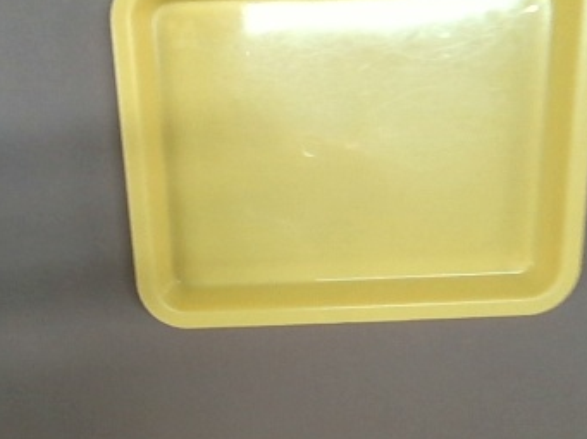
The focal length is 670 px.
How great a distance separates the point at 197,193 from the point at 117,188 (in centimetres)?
6.1

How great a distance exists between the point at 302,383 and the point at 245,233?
136 mm

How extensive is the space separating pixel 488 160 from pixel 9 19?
0.37 m

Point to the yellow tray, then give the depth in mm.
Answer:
(131,135), 475 mm

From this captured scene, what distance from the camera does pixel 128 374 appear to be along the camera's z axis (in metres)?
0.54

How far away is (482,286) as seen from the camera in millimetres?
524

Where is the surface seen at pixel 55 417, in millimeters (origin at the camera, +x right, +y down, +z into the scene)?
(-203, 169, 549)

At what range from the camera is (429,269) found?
0.53 metres

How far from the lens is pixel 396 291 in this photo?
0.52 m

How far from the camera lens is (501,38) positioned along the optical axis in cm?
49.1

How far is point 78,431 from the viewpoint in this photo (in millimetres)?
553

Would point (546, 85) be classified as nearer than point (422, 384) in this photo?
Yes

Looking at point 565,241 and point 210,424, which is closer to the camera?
point 565,241

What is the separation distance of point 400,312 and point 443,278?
0.162ft

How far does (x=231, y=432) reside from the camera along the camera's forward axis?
1.830ft

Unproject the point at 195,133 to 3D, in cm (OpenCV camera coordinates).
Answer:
(-7.4, -6.4, 49.8)

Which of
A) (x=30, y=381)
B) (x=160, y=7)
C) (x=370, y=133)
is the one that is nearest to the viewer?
(x=160, y=7)

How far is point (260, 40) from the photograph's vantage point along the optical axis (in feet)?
1.59
